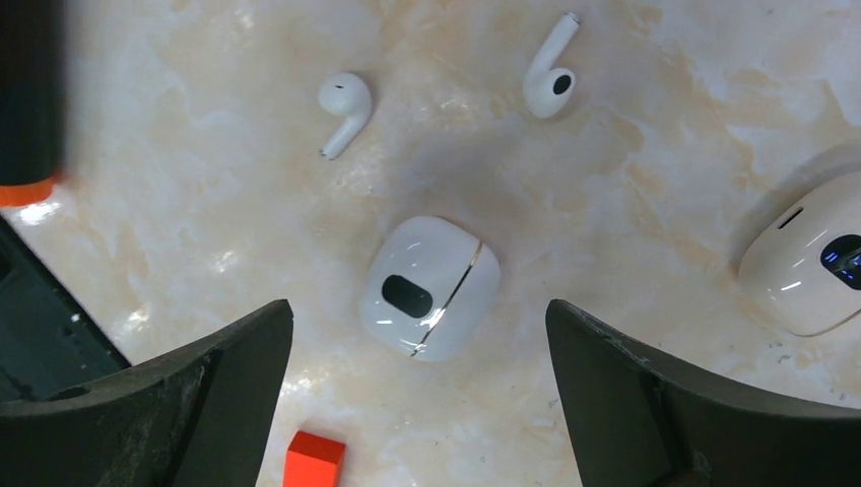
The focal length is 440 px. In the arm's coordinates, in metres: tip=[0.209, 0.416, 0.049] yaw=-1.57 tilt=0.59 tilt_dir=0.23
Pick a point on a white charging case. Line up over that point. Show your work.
White charging case: at (799, 271)
Where the gripper would land: (422, 300)
Error right in the picture: about 0.118 m
Error up in the picture: about 0.018 m
Picture right, in the arm's axes = (cos(yaw), sin(yaw)) = (cos(-1.57), sin(-1.57)) = (0.001, -1.000)
Picture up, in the arm's axes = (-sin(yaw), cos(yaw)) = (1.000, 0.001)
Move = error right * picture right + error up * picture up = 0.118 * (0.001, -1.000) + 0.018 * (1.000, 0.001) = (0.018, -0.118) m
New position = tip + move = (0.209, 0.416) + (0.018, -0.118) = (0.227, 0.298) m
Distance to move = sqrt(0.018^2 + (-0.118)^2) = 0.119 m
Lined up before moving (within 0.02 m)? 0.119 >= 0.02, so no
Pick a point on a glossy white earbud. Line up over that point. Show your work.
Glossy white earbud: at (345, 93)
Where the gripper would land: (422, 300)
Error right in the picture: about -0.028 m
Error up in the picture: about 0.069 m
Picture right, in the arm's axes = (cos(yaw), sin(yaw)) = (cos(-1.57), sin(-1.57)) = (0.001, -1.000)
Picture up, in the arm's axes = (-sin(yaw), cos(yaw)) = (1.000, 0.001)
Move = error right * picture right + error up * picture up = -0.028 * (0.001, -1.000) + 0.069 * (1.000, 0.001) = (0.069, 0.028) m
New position = tip + move = (0.209, 0.416) + (0.069, 0.028) = (0.278, 0.444) m
Distance to move = sqrt(0.069^2 + 0.028^2) = 0.074 m
Lined up before moving (within 0.02 m)? 0.074 >= 0.02, so no
